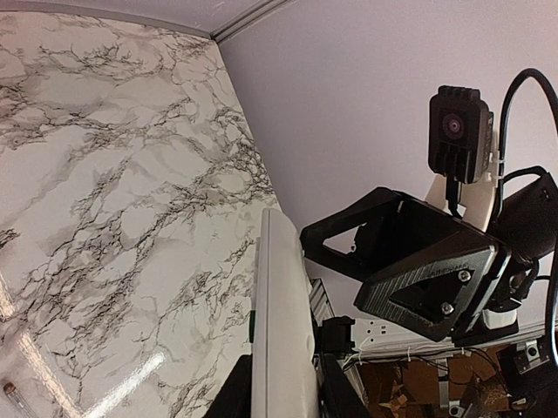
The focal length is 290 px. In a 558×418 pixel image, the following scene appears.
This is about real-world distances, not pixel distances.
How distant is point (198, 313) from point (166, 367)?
102 mm

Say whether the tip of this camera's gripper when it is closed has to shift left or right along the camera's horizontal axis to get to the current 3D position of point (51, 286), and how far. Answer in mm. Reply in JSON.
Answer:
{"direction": "left", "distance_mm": 261}

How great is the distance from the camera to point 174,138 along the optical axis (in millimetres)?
476

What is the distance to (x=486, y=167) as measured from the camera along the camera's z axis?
15.0cm

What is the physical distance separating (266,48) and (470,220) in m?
0.67

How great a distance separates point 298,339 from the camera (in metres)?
0.08

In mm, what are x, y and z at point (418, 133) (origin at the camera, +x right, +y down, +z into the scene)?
(294, -180, 587)

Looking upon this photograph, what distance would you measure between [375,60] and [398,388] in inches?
87.72

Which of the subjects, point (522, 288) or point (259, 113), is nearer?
point (522, 288)

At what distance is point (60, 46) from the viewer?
29.6 cm

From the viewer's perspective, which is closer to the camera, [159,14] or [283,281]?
[283,281]

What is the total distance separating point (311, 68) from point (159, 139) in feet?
1.31

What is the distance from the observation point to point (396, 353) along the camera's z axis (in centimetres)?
74.6

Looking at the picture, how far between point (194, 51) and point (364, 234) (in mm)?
595

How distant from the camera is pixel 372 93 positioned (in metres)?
0.60

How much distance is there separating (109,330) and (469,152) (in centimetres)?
39.7

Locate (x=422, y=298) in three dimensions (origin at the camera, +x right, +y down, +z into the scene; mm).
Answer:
(78, 47, 150)

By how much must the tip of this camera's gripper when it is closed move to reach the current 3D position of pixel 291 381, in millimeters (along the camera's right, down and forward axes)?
(1, -11, -26)

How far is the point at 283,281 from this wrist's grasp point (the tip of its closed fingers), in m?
0.03

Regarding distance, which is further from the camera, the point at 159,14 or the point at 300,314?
the point at 159,14

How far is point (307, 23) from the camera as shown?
602 millimetres

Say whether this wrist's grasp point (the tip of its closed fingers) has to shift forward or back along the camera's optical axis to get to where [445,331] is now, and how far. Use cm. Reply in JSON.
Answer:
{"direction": "forward", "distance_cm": 5.0}

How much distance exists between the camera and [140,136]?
0.41 meters

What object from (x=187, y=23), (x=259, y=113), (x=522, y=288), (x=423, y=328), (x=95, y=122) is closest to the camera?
(x=423, y=328)

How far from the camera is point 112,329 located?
301mm

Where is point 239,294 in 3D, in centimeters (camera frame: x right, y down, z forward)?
(-8.2, 14.5, 52.0)

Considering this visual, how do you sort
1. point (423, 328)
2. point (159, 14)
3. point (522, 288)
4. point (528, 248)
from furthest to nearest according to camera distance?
1. point (159, 14)
2. point (522, 288)
3. point (528, 248)
4. point (423, 328)
